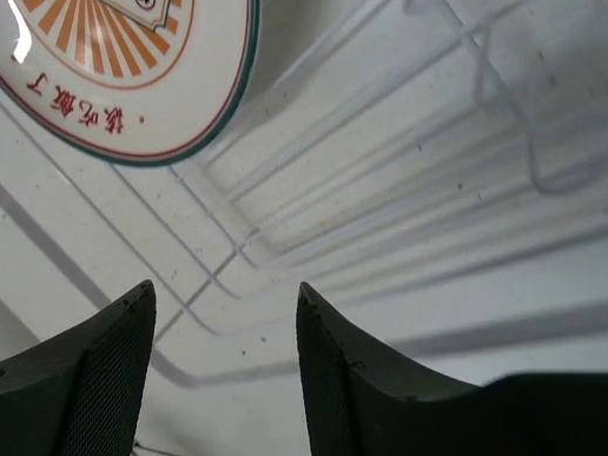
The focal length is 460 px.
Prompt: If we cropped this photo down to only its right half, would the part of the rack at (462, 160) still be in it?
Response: yes

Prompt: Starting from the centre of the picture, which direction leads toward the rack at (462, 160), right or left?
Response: right

